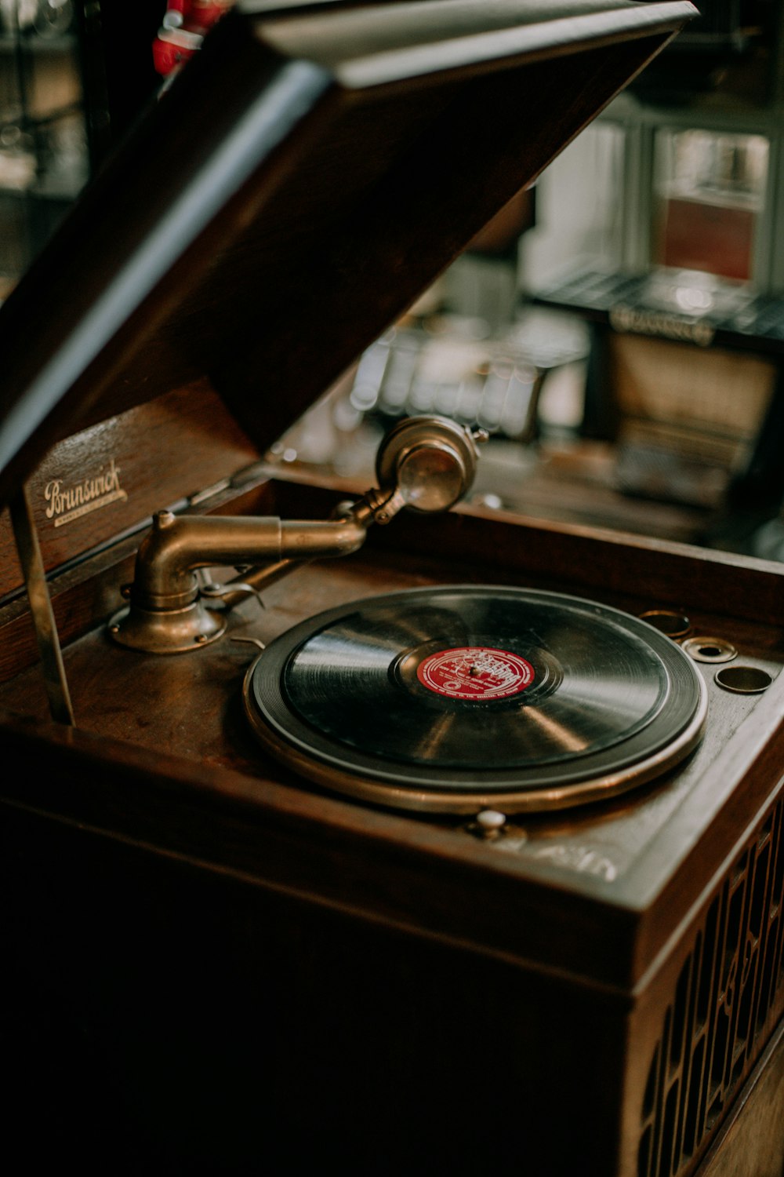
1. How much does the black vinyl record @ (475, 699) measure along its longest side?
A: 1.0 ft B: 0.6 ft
A
